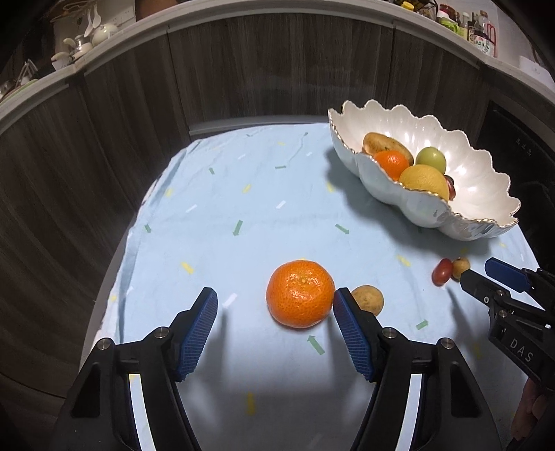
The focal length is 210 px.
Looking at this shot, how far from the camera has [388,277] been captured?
0.158 m

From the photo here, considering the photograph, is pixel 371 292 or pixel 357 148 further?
pixel 357 148

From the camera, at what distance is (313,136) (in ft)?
1.046

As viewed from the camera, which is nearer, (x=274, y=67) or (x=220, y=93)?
(x=274, y=67)

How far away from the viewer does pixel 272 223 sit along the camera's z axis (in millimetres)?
198

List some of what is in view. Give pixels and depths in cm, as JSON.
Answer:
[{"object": "loose mandarin", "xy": [299, 293], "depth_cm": 12.0}, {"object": "small brown fruit", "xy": [368, 299], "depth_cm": 12.8}]

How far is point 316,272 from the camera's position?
0.423 feet

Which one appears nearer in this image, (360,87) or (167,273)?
(167,273)

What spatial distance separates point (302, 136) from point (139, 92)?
524 mm

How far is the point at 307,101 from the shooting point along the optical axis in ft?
1.608

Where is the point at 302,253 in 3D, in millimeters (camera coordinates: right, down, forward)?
(23, 14, 177)

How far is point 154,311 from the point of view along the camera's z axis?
0.464ft

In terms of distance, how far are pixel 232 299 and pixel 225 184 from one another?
142mm

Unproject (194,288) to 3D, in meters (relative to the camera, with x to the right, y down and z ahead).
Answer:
(-0.063, 0.041, 0.156)

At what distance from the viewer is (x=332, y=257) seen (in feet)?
0.571

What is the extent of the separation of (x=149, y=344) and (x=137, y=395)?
0.094m

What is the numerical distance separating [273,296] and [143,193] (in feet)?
2.744

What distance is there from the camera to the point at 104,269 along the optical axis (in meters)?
0.612
